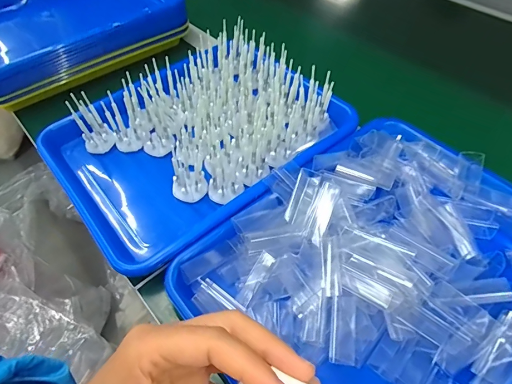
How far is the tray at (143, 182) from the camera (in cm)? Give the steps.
Opposite edges: (108, 263), (347, 103)
True size ≈ 35.3 cm
Size in pixels = √((347 − 108)² + (263 − 103)²) = 288 px
Focal length ≈ 350 px
Depth = focal length × true size ÷ size in pixels = 350 × 35.3 ÷ 288 = 42.9 cm
